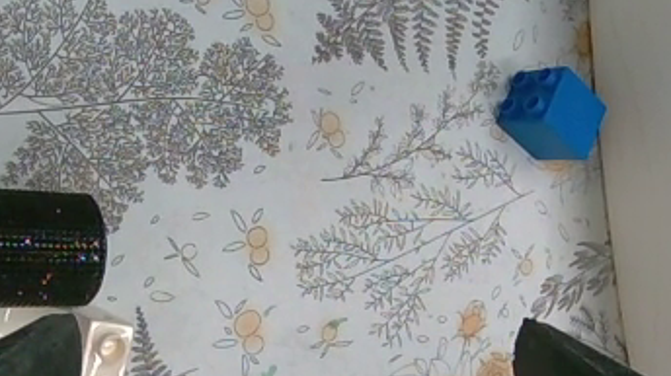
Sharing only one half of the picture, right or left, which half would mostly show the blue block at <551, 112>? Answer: right
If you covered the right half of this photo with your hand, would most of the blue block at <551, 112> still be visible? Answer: no
